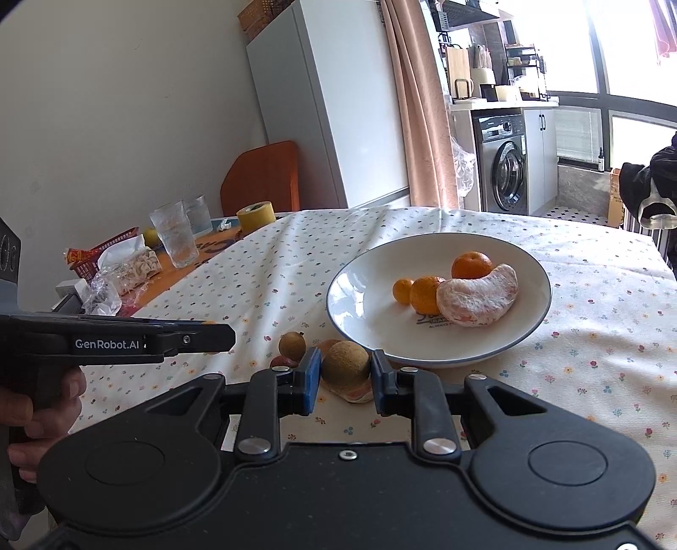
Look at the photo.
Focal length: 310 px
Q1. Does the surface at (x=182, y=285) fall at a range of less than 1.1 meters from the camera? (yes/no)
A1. yes

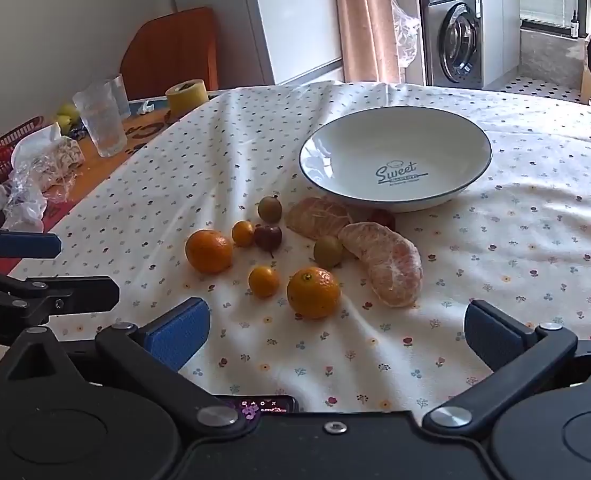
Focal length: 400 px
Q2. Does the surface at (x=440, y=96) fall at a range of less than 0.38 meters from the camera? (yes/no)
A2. no

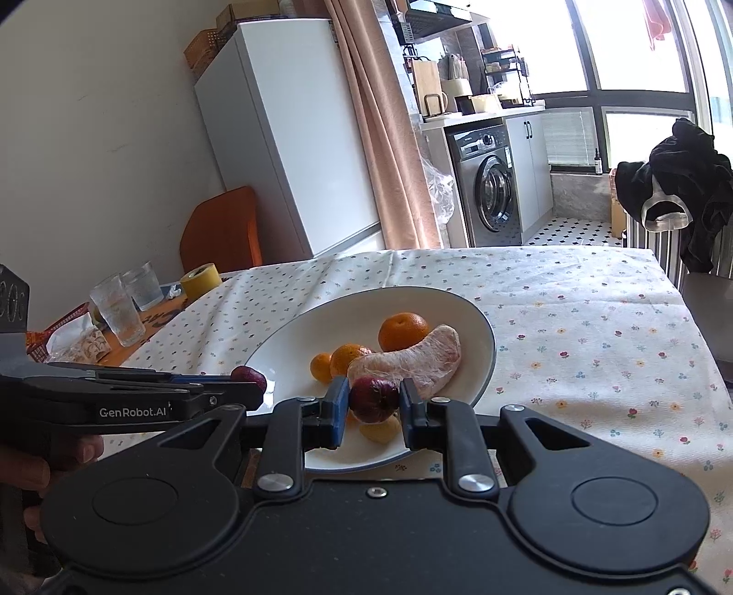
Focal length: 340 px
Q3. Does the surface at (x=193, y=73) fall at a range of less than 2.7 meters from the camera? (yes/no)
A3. yes

